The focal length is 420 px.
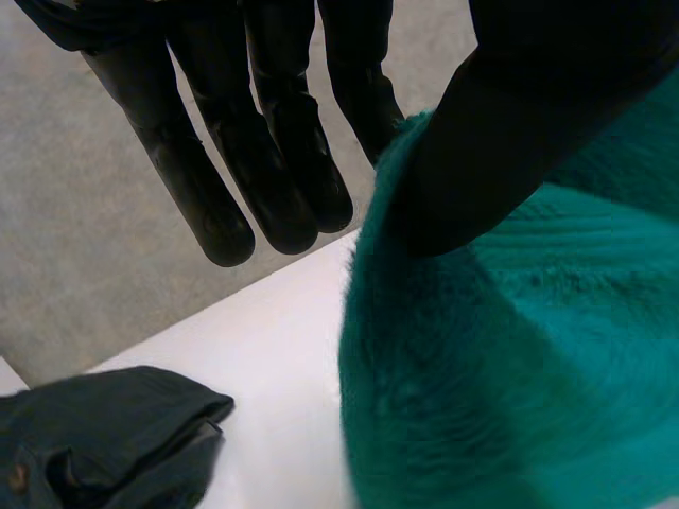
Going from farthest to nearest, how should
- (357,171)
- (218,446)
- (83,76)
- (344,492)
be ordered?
(357,171) → (83,76) → (218,446) → (344,492)

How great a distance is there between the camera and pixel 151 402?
1.426 ft

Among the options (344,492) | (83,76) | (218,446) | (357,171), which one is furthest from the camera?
(357,171)

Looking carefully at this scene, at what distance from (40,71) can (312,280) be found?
0.478 m

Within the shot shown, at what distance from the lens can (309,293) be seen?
62.8cm

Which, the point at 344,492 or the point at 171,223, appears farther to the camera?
the point at 171,223

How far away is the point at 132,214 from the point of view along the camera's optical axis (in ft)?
2.150

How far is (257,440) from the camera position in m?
0.385

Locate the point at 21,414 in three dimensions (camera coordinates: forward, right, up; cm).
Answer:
(42.7, -32.9, -16.1)

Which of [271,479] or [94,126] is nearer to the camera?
[271,479]

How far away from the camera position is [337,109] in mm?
736

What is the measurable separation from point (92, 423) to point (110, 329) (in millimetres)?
328

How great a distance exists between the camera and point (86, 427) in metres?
0.387

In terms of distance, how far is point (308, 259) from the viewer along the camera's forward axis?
0.765m

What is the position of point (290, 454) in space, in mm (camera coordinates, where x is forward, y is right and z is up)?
(355, -43, -168)

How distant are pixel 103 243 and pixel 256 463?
463mm

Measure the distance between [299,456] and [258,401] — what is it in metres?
0.102

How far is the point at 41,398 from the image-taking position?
448mm

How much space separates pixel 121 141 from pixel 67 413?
0.397 meters

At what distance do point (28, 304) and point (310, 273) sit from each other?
43.6 cm

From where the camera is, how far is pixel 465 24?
0.785 m

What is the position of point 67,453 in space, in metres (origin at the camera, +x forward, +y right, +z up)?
(0.307, -0.203, -0.146)

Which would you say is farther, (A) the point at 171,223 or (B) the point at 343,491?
(A) the point at 171,223
